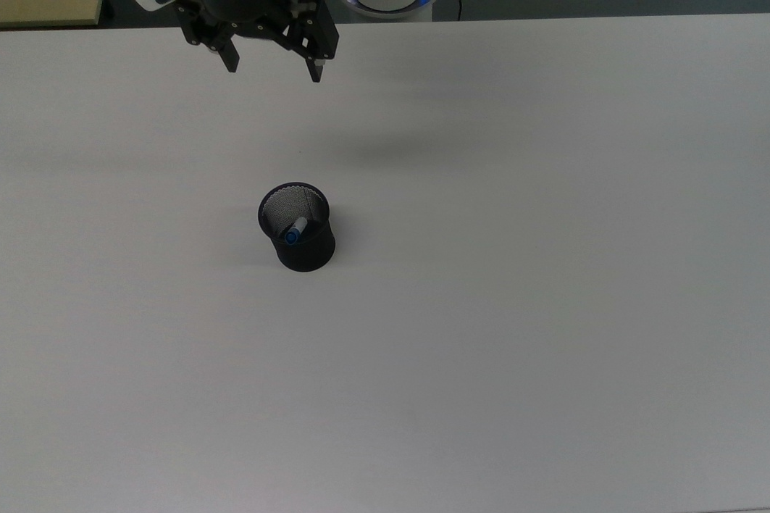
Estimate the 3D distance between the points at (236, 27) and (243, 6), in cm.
5.5
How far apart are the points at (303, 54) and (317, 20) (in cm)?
5.5
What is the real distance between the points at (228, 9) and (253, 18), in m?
0.023
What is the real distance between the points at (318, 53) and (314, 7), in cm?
5.8
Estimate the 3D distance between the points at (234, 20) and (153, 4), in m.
0.079
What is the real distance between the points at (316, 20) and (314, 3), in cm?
1.5
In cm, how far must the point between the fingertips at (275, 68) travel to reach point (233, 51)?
4.6
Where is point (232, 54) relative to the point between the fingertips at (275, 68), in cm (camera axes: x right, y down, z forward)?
-4.4, -1.1, -1.1
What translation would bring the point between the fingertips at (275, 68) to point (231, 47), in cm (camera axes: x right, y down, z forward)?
-4.3, -1.7, -1.6
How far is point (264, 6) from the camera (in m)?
0.569
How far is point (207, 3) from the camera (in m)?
0.563
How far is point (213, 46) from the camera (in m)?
0.655
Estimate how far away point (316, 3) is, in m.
0.601
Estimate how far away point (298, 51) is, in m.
0.644
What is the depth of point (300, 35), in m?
0.637
